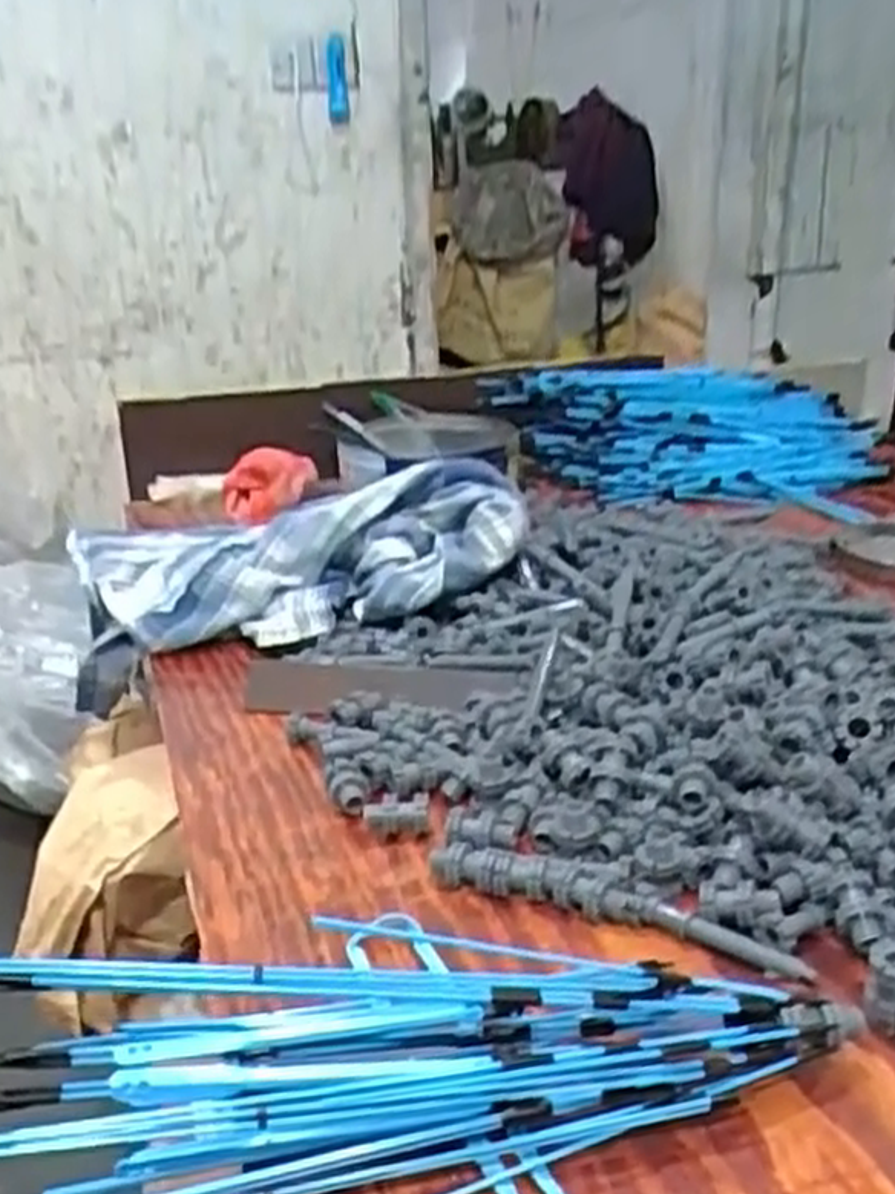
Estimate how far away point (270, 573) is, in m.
0.907
